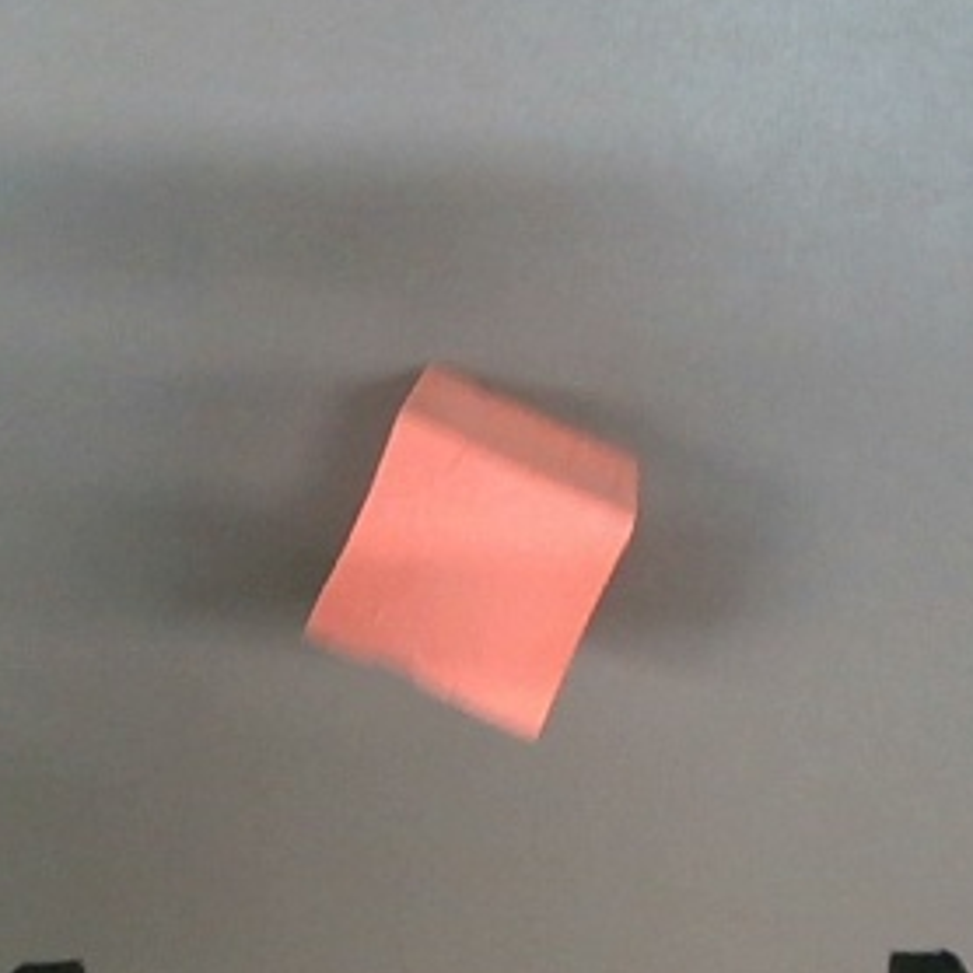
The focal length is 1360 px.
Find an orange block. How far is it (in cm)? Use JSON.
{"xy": [498, 512], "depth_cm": 31.7}
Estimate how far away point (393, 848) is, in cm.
40.3
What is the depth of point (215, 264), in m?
0.360
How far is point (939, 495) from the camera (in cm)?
36.8
